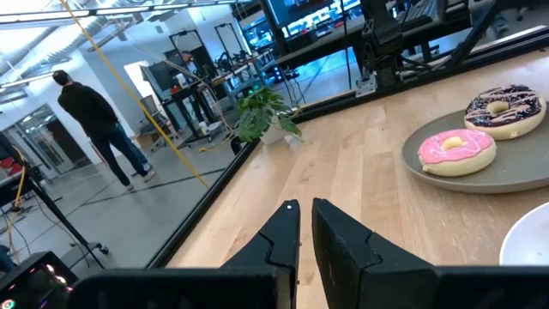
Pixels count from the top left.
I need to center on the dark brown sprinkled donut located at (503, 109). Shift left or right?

I'd say right.

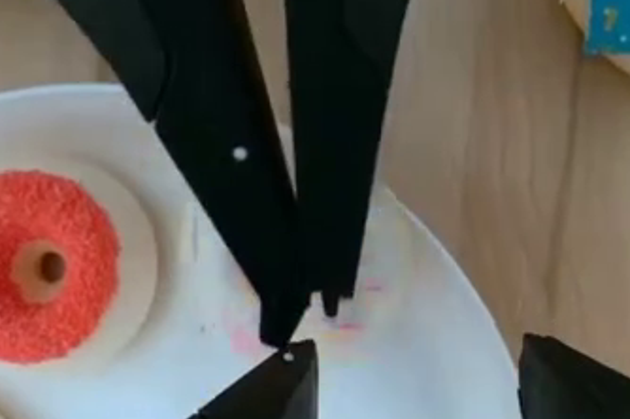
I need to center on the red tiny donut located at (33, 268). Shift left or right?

I'd say left.

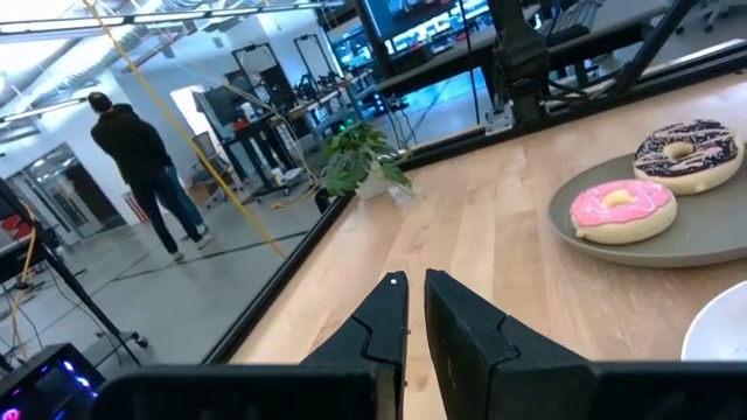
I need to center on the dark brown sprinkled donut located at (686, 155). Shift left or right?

I'd say right.

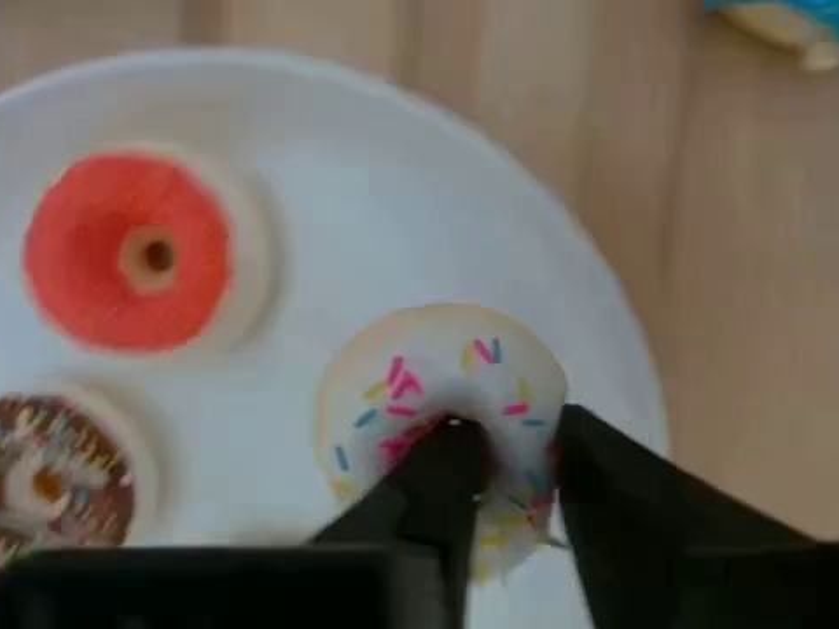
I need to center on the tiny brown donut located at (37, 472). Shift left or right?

I'd say left.

